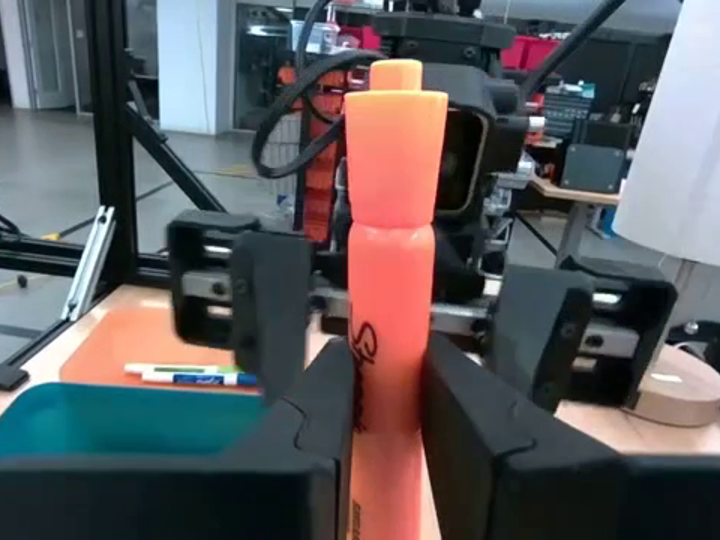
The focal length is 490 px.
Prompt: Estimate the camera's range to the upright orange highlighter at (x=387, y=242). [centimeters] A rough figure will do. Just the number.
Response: 9

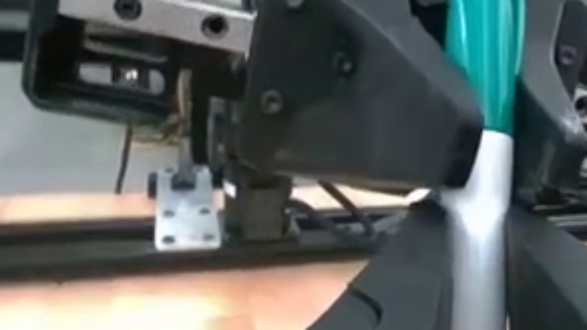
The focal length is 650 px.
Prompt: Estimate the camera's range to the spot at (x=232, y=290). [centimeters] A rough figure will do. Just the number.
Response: 52

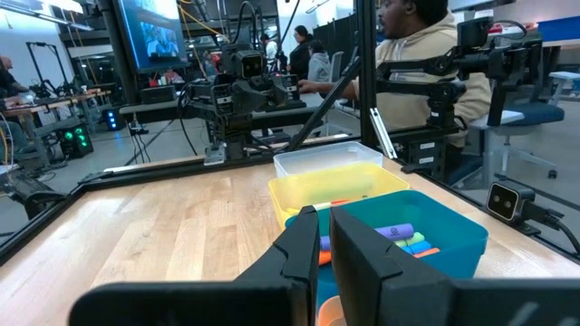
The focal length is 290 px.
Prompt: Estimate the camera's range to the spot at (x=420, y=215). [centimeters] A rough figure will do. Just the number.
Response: 38

